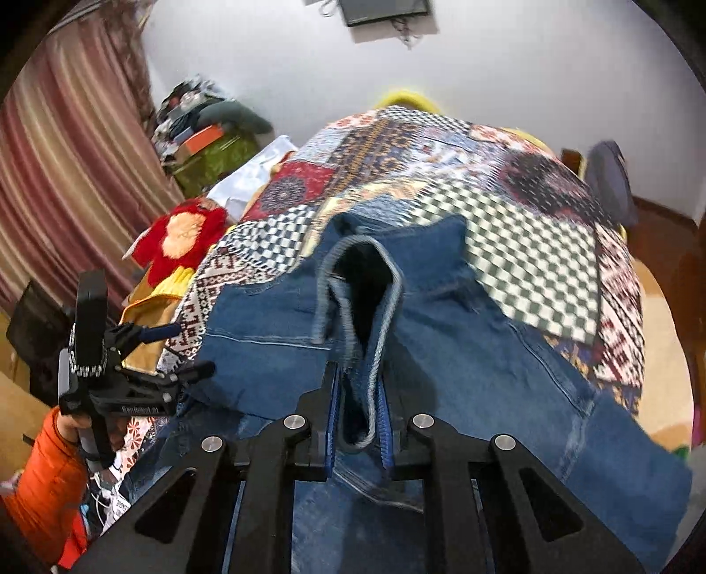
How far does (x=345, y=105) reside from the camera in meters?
1.284

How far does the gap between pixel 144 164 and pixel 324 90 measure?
4.072ft

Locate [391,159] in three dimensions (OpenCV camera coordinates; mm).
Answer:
(83, -277, 541)

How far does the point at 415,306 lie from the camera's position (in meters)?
0.274

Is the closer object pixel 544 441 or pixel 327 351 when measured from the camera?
pixel 544 441

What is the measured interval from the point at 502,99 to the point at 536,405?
55.53 inches

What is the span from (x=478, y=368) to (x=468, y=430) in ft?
0.195

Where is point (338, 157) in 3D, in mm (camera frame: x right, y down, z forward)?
(-35, -312, 602)

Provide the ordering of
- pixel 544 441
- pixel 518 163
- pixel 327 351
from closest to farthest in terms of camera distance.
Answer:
pixel 544 441
pixel 327 351
pixel 518 163

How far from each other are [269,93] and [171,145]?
0.695 metres

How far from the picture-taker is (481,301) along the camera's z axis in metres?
0.260

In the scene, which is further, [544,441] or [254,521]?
[544,441]

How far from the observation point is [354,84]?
1.166 metres

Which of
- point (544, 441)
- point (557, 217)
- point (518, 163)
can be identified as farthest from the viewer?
point (518, 163)

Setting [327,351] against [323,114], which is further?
[323,114]

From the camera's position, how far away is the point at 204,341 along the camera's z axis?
1.282 feet

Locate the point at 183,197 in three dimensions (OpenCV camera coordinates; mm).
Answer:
(-1164, -631, 1541)

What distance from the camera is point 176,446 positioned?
0.260 meters

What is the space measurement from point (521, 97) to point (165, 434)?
1698mm

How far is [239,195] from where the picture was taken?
79.4cm

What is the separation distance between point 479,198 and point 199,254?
0.639 metres

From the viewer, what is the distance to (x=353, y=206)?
431 mm

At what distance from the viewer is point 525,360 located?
0.697 feet
